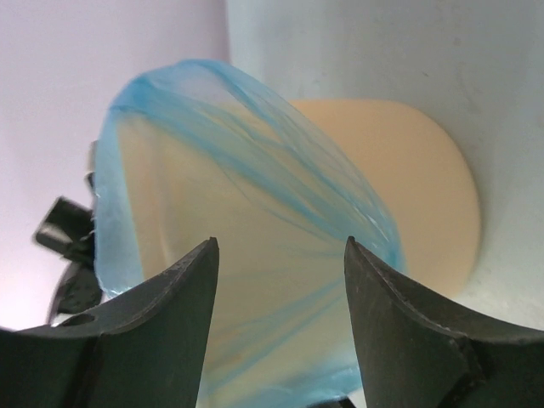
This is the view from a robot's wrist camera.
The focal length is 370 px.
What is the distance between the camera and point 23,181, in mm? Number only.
741

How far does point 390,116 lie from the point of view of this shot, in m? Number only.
0.285

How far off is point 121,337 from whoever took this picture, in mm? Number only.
60

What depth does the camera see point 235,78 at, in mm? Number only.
228

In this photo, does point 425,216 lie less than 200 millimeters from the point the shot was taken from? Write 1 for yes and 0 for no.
0

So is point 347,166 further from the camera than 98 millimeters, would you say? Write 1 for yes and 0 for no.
1

